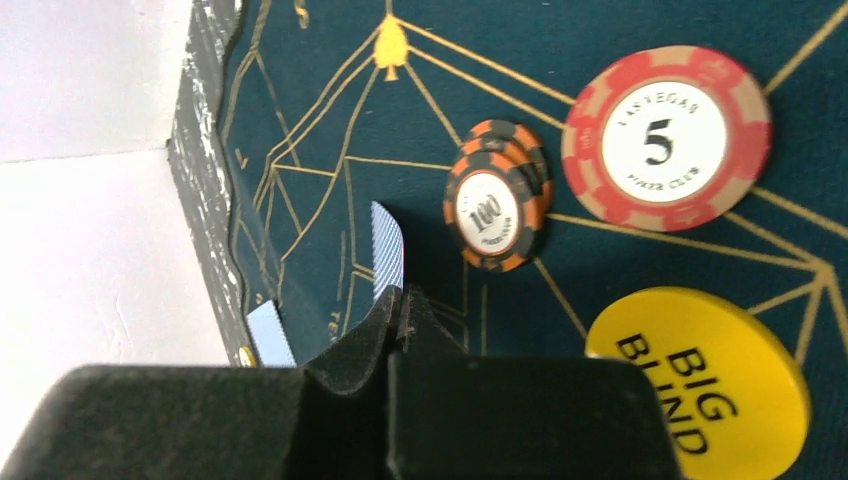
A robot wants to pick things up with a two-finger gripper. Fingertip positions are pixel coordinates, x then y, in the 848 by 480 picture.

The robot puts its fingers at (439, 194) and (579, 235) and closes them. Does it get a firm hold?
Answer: Yes

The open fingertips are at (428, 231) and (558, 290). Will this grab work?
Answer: No

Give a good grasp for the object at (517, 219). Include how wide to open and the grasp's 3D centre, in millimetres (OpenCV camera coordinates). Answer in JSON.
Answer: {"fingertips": [[438, 186], [583, 228]], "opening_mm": 62, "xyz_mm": [25, -13, 144]}

